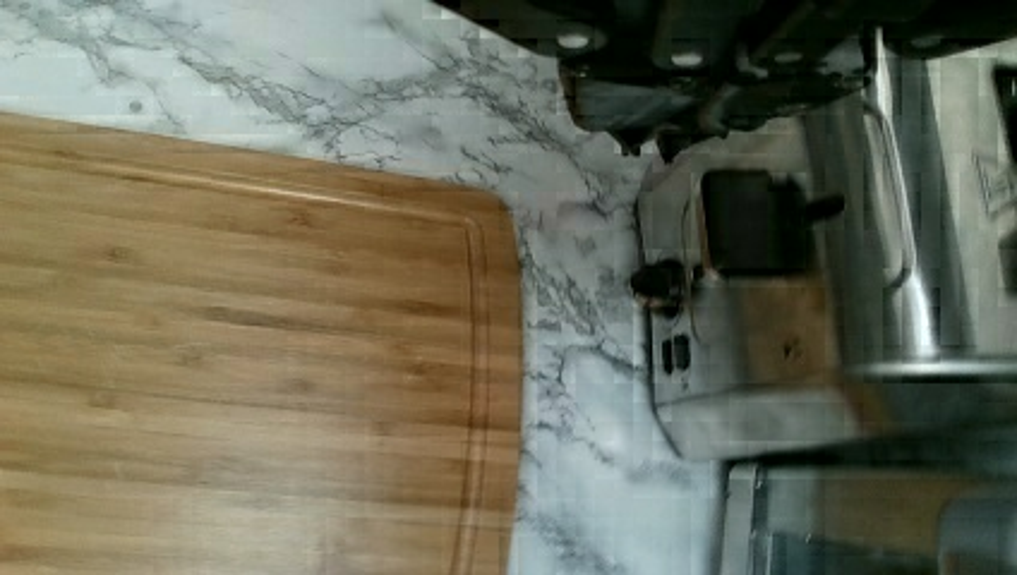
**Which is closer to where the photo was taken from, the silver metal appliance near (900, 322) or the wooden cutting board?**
silver metal appliance

